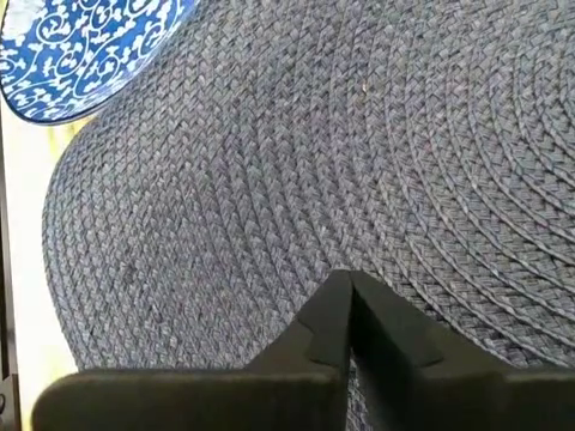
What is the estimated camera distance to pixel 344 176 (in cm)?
12.5

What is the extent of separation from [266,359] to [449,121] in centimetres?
9.4

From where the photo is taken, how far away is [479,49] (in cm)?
11.9

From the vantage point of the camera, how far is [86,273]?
14.6cm

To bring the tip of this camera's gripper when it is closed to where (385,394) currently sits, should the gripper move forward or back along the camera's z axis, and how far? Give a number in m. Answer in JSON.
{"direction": "back", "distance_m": 0.036}

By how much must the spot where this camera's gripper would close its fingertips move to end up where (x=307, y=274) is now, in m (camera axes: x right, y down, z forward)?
(-0.011, -0.001, 0.012)

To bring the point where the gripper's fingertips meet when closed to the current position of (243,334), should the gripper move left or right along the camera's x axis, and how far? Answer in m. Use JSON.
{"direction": "left", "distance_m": 0.031}

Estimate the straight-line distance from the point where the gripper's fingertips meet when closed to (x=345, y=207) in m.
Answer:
0.03

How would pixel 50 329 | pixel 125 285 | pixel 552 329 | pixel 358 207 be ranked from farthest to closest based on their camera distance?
pixel 50 329
pixel 125 285
pixel 358 207
pixel 552 329

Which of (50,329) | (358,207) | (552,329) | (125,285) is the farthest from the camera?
(50,329)

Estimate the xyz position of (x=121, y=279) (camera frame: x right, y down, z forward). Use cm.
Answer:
(-5.9, 2.3, 14.2)

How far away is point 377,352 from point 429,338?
0.046 feet

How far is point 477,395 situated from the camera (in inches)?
1.58

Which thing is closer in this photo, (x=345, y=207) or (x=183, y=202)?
(x=345, y=207)

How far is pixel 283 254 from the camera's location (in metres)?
0.12

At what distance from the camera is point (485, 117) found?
0.370 feet

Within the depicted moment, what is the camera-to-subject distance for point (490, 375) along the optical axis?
0.04 m

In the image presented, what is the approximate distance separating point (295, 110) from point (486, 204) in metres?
0.07

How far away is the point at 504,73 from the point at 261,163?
0.269ft

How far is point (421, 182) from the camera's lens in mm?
115

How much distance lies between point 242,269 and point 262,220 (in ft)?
0.06

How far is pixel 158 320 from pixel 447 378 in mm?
109

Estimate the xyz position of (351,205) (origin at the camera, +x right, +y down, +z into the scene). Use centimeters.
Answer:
(2.0, -0.3, 12.1)

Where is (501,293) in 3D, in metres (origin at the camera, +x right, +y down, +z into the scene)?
(0.055, 0.020, 0.097)

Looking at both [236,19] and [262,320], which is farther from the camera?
[236,19]

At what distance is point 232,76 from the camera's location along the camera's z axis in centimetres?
14.6

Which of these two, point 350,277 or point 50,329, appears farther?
point 50,329
